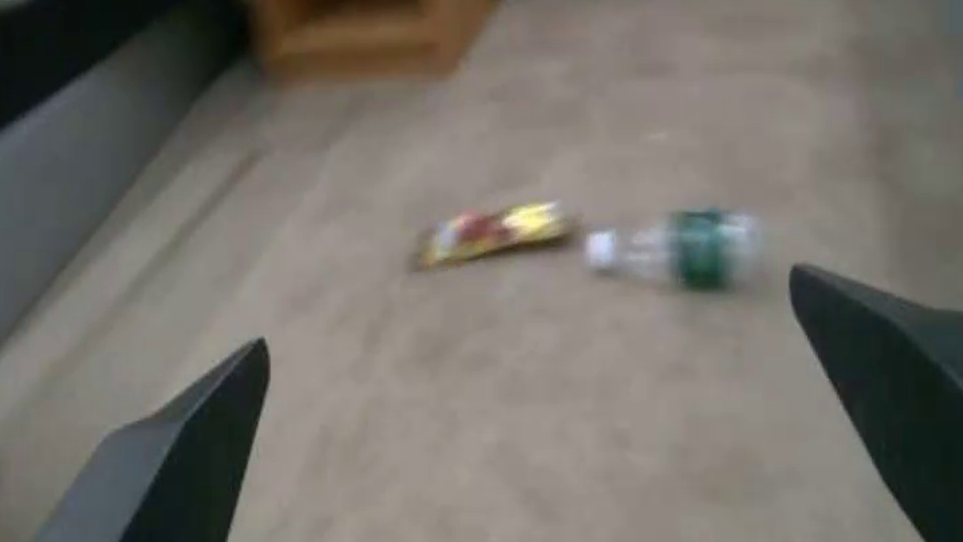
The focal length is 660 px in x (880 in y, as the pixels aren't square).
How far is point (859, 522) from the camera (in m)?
0.495
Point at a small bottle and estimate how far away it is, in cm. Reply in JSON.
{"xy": [698, 248], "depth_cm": 67.4}
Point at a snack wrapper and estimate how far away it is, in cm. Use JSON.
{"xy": [474, 235], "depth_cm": 83.1}
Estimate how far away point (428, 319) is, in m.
0.757
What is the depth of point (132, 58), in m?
1.169
